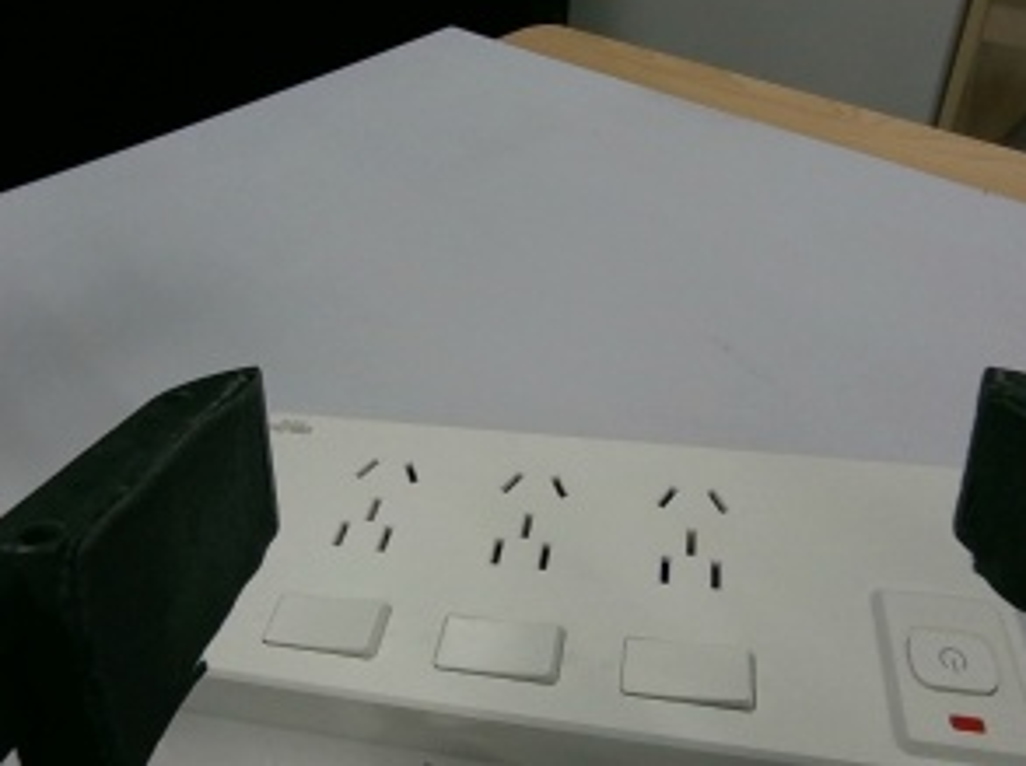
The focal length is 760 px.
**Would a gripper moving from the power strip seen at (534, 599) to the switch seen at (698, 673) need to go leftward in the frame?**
no

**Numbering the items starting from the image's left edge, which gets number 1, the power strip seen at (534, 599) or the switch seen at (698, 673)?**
the power strip

